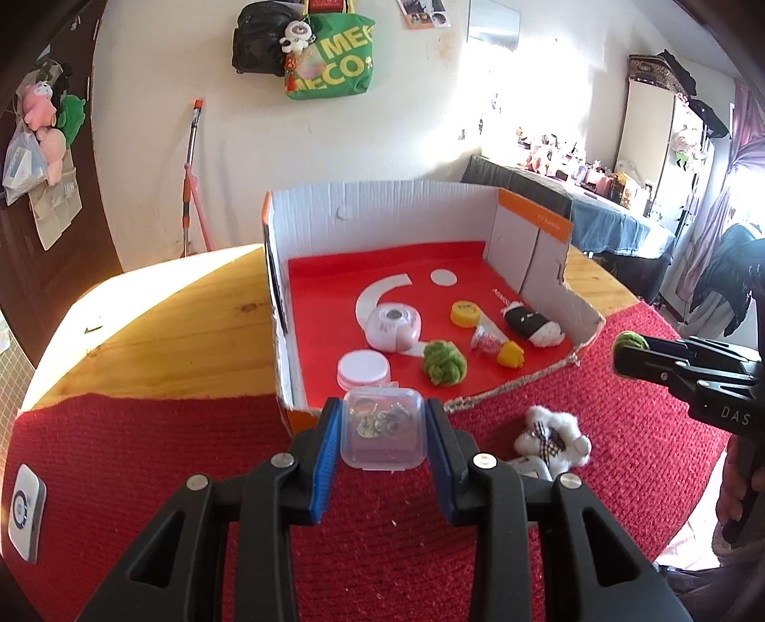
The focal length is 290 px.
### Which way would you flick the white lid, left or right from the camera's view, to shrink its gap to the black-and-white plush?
Right.

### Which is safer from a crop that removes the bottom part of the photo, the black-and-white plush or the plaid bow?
The black-and-white plush.

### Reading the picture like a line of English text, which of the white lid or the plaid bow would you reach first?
The white lid.

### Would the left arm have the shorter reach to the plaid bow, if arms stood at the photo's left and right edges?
No.

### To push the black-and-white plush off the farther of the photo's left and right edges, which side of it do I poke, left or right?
Right.

